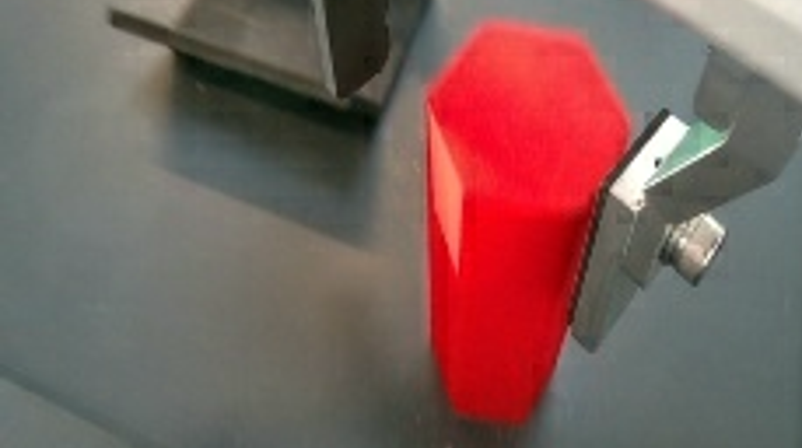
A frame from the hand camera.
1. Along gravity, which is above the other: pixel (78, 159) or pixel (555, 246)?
pixel (555, 246)
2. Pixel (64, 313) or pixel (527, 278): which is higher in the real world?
pixel (527, 278)
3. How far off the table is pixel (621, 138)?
10.2 centimeters
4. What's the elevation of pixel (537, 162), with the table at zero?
10.1 centimeters
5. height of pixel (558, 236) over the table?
9.3 centimeters
